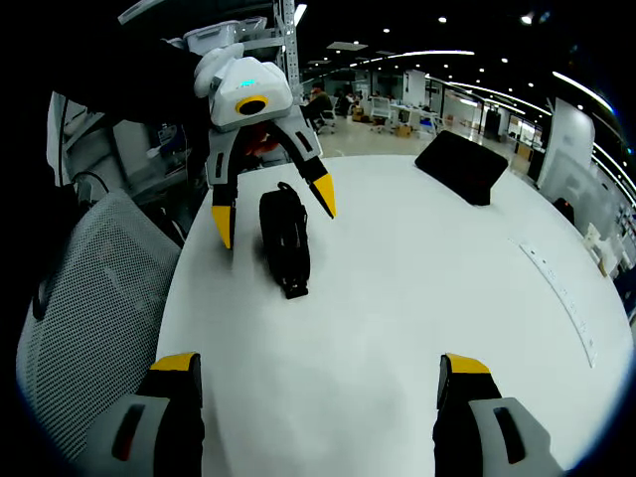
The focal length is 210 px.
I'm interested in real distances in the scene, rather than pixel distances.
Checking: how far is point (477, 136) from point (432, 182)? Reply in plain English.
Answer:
225.0in
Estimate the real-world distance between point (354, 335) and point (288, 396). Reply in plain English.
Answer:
Straight line: 3.3in.
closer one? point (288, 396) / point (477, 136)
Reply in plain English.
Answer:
Point (288, 396), it seems.
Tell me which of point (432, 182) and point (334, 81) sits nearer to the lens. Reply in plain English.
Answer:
The nearer one is point (432, 182).
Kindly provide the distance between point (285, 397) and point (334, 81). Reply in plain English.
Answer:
It's about 239.5in.
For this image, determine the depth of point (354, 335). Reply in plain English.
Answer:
Estimated at 7.4in.
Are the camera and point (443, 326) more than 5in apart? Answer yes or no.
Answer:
yes
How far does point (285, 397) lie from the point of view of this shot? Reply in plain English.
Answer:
Around 5.8in.
